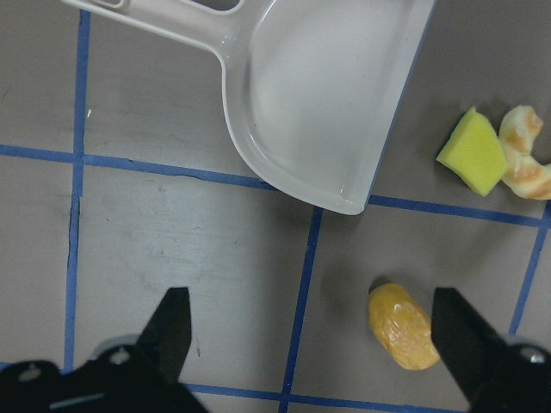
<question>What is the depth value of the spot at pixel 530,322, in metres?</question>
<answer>Estimated at 0.444 m.</answer>
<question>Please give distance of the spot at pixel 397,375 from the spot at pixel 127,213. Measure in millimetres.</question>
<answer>The distance is about 342 mm.</answer>
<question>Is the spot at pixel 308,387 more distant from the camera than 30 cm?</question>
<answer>yes</answer>
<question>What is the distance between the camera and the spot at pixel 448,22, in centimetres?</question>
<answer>37.3 cm or so.</answer>
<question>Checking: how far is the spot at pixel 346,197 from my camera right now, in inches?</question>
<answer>Approximately 15.9 in.</answer>
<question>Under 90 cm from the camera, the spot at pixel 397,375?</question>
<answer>yes</answer>
